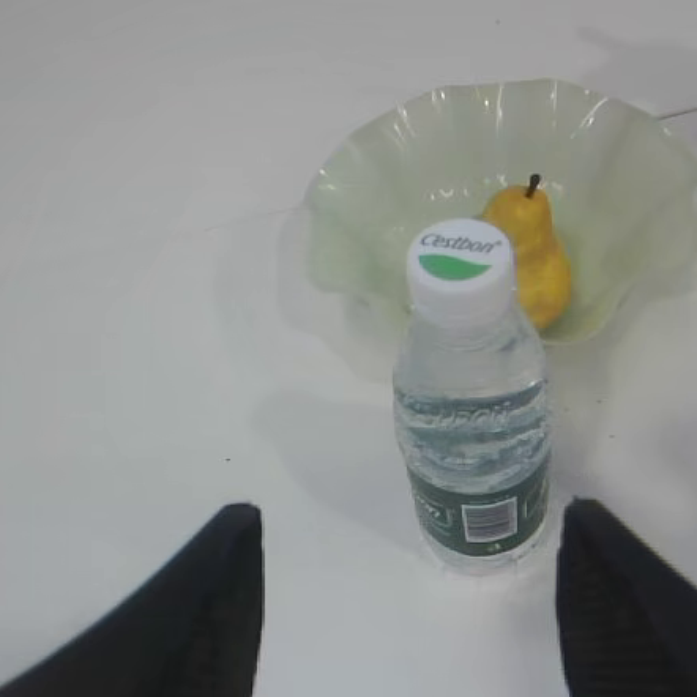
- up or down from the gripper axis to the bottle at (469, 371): down
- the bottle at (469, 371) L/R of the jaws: right
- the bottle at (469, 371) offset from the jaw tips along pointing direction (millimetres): 126
